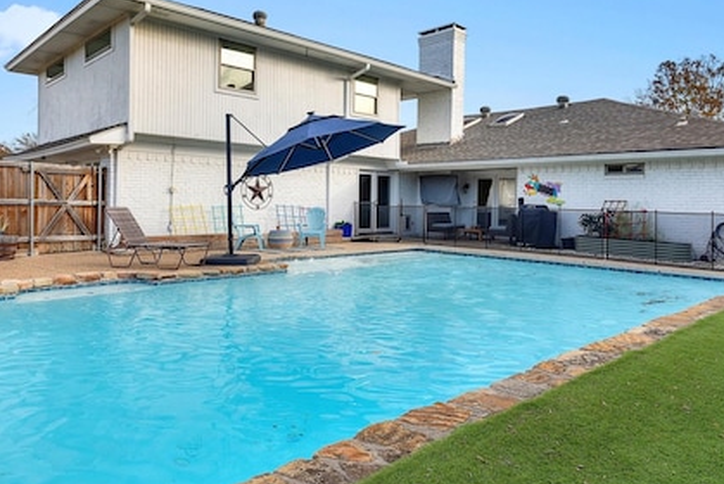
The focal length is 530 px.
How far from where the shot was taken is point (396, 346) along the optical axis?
5.95m

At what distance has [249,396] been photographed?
14.7 ft

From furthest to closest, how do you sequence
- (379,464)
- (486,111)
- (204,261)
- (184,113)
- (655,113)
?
(486,111), (655,113), (184,113), (204,261), (379,464)

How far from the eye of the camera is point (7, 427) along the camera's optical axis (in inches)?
147

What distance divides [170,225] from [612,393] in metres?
10.6

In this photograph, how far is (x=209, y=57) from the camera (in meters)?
12.3

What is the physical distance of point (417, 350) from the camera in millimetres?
5847

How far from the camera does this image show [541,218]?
14.5m

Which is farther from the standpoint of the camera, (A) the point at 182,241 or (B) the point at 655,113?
(B) the point at 655,113

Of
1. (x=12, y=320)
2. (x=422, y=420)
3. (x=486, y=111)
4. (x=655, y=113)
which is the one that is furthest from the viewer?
(x=486, y=111)

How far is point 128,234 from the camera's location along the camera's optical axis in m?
9.76

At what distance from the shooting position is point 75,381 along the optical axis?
4580mm

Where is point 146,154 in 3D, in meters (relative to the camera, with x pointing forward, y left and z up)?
(11.80, 4.96, 2.00)

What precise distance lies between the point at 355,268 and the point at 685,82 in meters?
26.5

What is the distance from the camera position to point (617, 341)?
521cm

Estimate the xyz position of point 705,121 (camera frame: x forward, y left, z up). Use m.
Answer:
(14.38, -8.95, 3.19)

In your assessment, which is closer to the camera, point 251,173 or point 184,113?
point 251,173

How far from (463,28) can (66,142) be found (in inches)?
520

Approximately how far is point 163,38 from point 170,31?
254 millimetres

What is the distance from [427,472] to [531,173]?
47.9ft

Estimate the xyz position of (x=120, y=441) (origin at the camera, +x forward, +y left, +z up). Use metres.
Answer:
(3.60, 1.62, -1.32)

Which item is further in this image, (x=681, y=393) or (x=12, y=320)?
(x=12, y=320)

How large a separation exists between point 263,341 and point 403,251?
8.74 m
